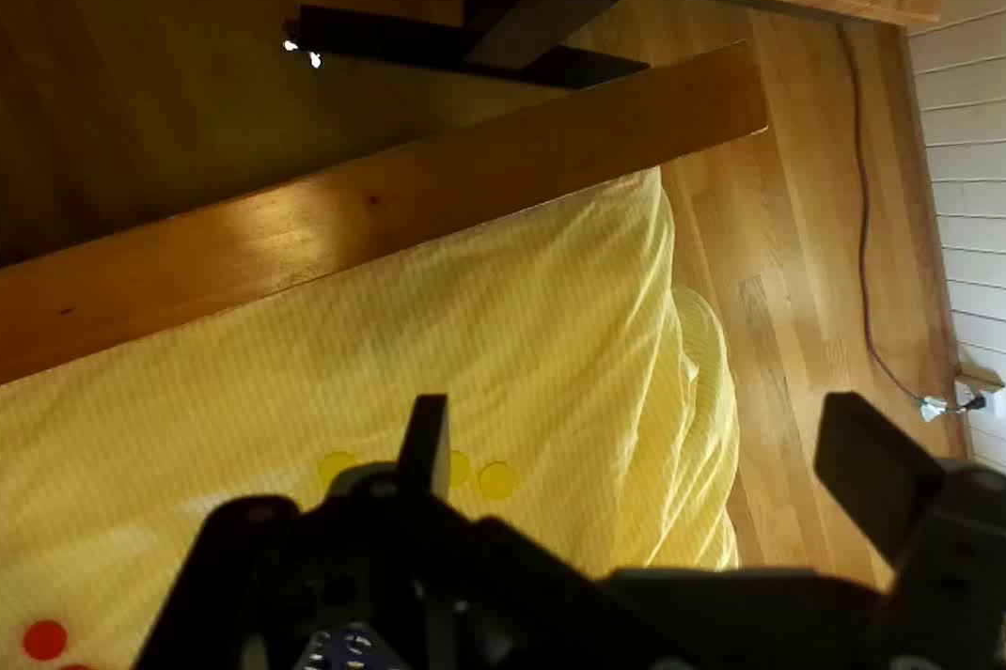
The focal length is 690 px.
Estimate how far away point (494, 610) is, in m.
0.083
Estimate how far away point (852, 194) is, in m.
1.571
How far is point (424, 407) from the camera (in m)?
0.152
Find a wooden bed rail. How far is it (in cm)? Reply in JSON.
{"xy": [326, 223], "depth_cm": 49.9}
